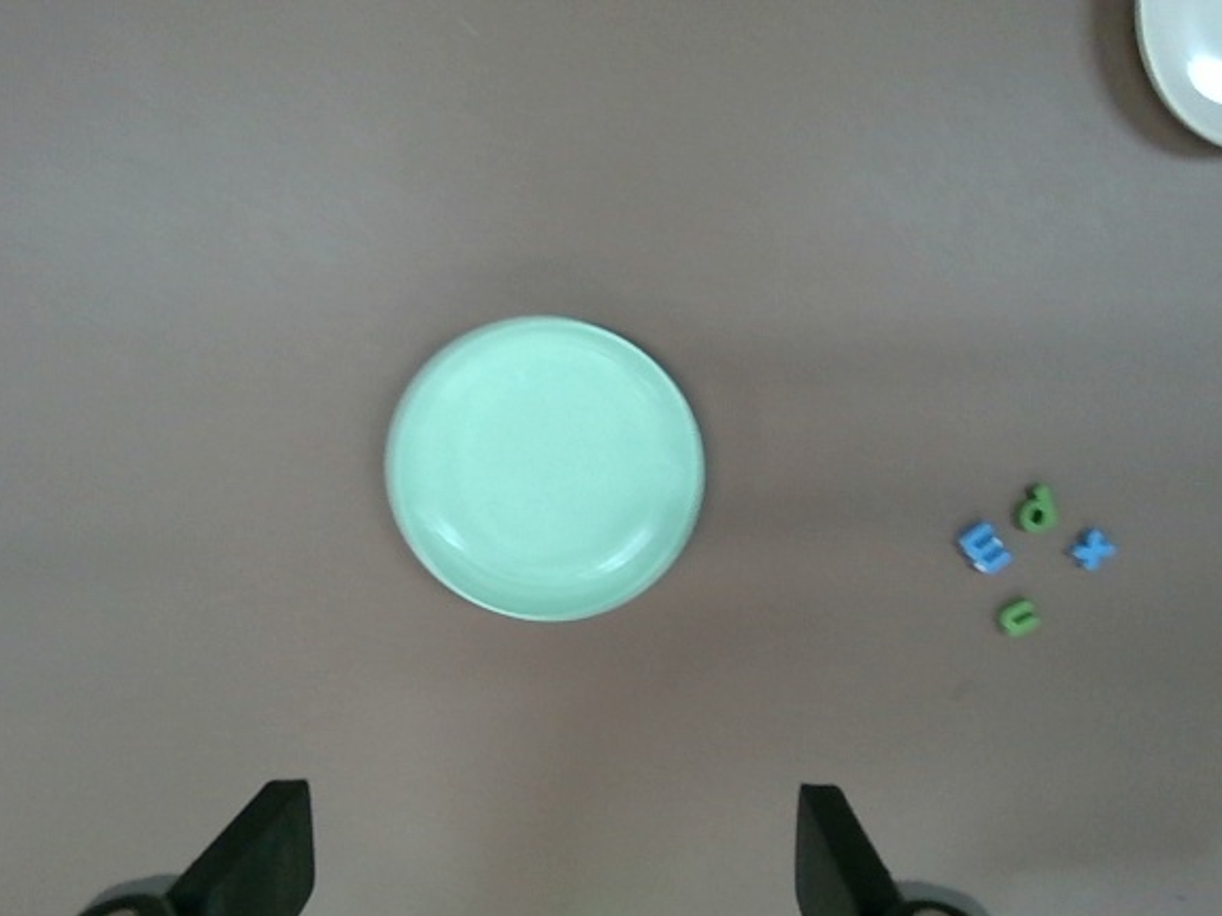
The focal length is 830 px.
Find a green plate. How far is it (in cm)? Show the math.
Position in the image: (545, 466)
Edge pixels: (385, 469), (704, 469)
Span in the image = 704 − 385 = 319 px
True span ≈ 20.5 cm
Depth = focal length × true span ÷ span in the image = 830 × 20.5 ÷ 319 = 53.3 cm
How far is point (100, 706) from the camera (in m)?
0.580
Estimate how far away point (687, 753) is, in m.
0.628
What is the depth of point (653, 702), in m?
0.614
